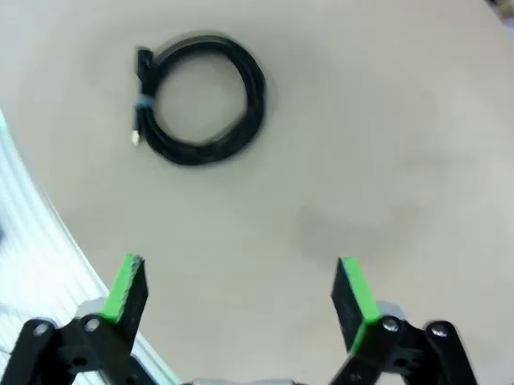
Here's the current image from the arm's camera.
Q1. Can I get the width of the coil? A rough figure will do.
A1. My estimate is 5 inches.

